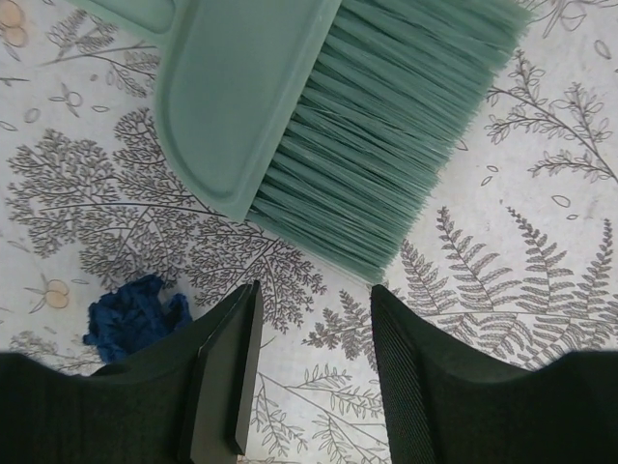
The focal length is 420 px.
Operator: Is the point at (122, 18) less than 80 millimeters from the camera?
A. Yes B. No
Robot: B
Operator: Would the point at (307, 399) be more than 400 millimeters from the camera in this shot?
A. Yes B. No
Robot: B
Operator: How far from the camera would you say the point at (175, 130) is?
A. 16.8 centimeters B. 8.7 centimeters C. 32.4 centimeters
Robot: A
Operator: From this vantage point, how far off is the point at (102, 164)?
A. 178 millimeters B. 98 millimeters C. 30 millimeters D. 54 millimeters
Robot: A
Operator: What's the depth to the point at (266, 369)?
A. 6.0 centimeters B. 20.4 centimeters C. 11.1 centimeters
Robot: B
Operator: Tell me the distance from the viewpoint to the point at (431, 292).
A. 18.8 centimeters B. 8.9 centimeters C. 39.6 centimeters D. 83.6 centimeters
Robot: A
